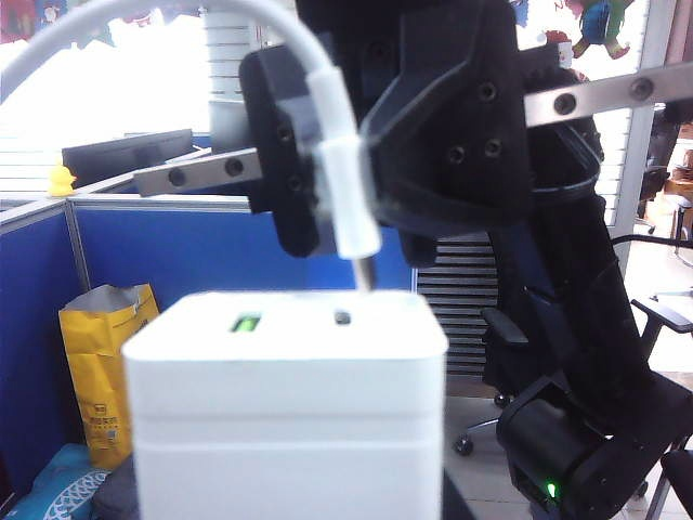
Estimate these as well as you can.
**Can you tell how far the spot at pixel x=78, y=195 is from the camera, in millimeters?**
883 millimeters

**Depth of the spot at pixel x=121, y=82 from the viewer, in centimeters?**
200.1 centimeters

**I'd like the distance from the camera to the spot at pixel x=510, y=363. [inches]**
70.6 inches

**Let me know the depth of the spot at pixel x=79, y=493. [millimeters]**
737 millimeters

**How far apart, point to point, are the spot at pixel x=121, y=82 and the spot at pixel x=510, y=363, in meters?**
1.877 meters

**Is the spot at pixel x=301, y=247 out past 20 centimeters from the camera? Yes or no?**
No

